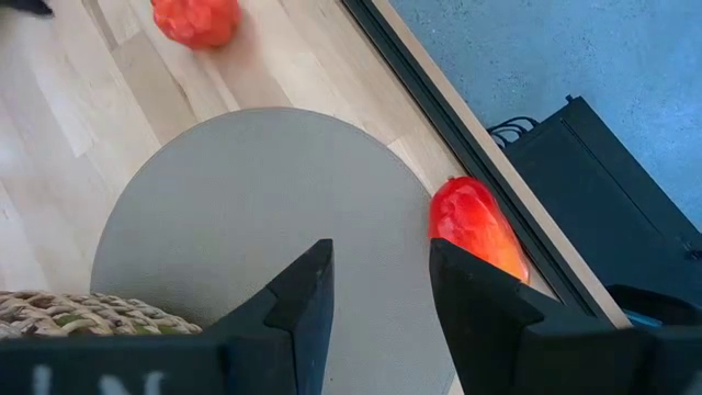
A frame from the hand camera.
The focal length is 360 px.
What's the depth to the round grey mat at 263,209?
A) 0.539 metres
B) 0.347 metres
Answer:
B
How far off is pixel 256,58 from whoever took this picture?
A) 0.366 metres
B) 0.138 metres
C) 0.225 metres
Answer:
A
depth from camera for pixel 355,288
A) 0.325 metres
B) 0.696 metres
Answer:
A
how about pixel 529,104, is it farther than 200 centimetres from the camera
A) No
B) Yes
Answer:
A
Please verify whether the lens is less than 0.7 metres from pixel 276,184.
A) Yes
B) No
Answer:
A
